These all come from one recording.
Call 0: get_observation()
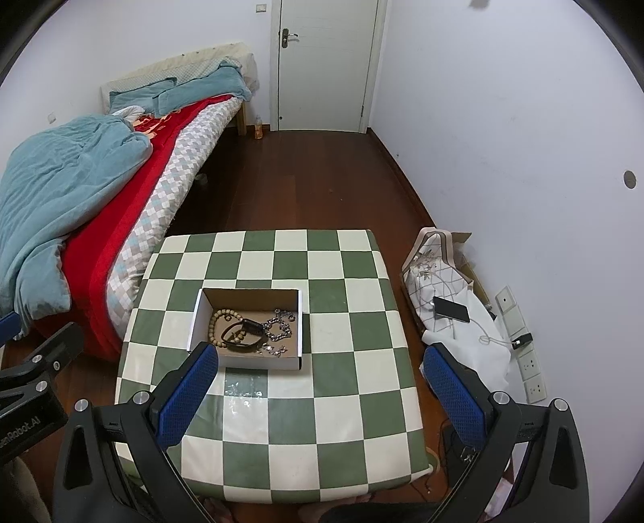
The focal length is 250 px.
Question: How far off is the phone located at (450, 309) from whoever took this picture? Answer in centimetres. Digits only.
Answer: 76.4

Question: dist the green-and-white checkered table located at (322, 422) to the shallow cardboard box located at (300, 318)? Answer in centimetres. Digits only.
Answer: 17.4

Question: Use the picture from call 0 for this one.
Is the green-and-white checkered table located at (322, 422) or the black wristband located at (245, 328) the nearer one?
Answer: green-and-white checkered table

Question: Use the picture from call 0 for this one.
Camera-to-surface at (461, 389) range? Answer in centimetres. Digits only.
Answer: 7.3

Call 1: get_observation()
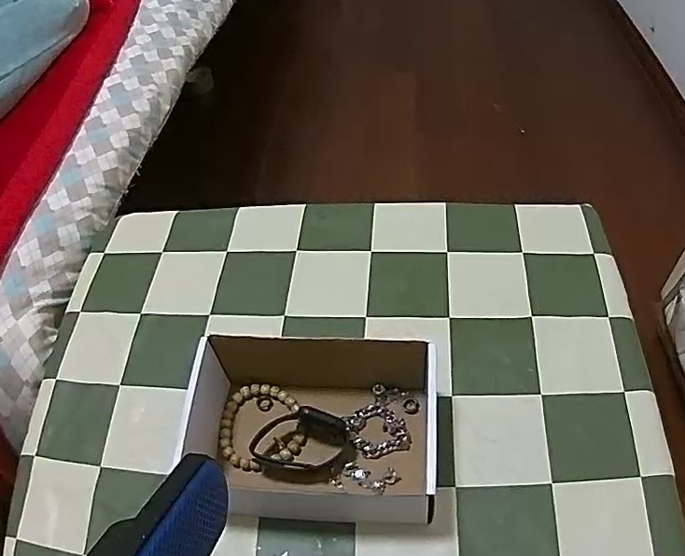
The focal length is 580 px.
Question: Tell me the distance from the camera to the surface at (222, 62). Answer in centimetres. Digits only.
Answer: 171.9

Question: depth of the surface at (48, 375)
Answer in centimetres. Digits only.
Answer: 51.1

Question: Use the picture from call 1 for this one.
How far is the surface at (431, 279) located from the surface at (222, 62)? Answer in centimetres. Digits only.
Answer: 144.3

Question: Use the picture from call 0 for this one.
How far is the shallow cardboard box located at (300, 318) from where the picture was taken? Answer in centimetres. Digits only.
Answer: 37.9

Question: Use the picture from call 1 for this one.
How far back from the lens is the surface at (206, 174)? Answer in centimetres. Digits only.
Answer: 136.5

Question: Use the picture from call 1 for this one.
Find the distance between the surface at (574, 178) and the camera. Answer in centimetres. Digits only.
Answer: 126.0

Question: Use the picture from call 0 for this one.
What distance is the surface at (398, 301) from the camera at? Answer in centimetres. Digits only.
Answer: 101.3

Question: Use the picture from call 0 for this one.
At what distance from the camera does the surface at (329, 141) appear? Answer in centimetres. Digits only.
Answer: 195.9

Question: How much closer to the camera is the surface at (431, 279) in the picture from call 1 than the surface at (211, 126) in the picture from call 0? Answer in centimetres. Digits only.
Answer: 51.3

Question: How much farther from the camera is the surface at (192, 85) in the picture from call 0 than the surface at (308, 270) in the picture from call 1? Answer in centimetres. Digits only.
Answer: 74.9

